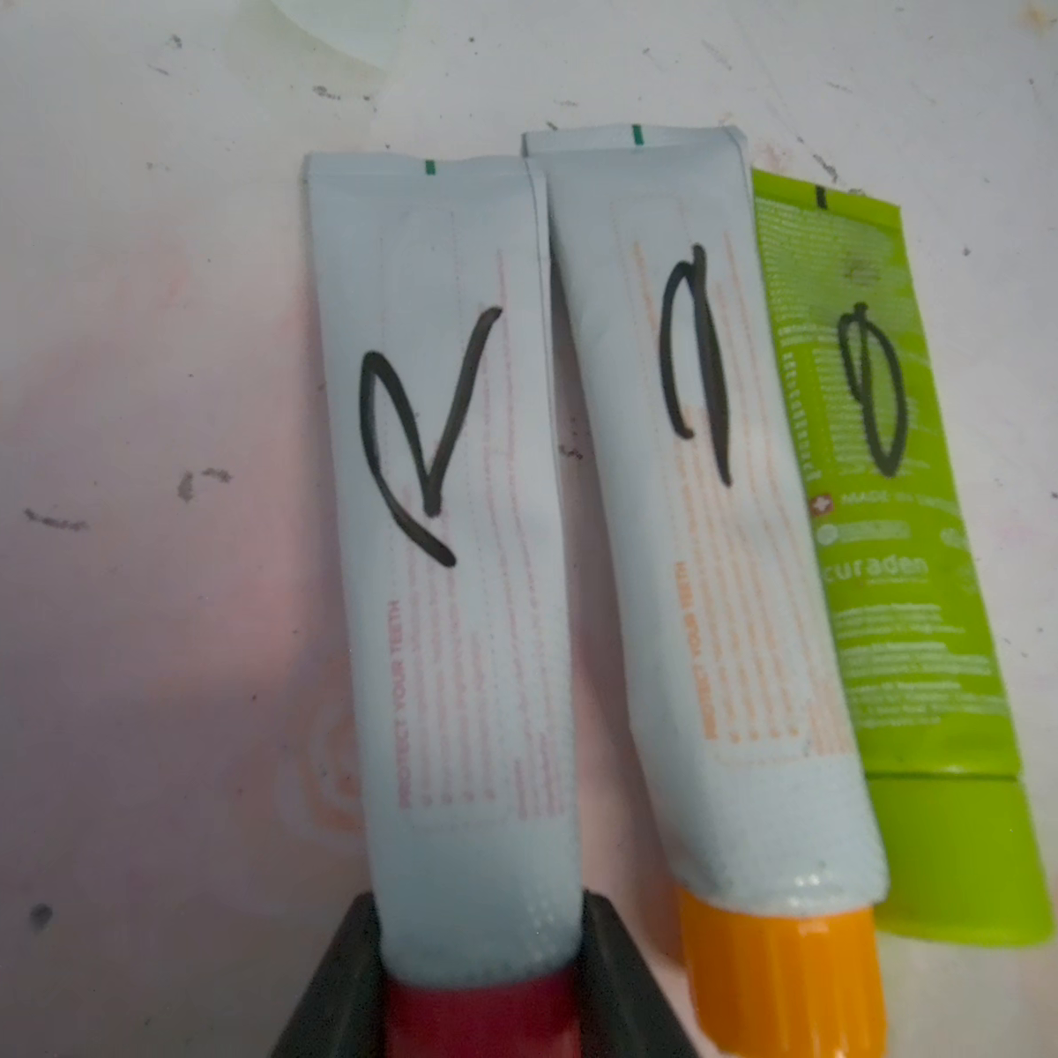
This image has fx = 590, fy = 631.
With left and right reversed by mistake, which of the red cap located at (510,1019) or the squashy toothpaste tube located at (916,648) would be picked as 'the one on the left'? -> the squashy toothpaste tube
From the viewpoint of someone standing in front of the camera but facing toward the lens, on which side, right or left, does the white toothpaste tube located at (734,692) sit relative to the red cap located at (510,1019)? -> left
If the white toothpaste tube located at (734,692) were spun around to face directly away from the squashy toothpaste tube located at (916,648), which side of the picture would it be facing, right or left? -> left
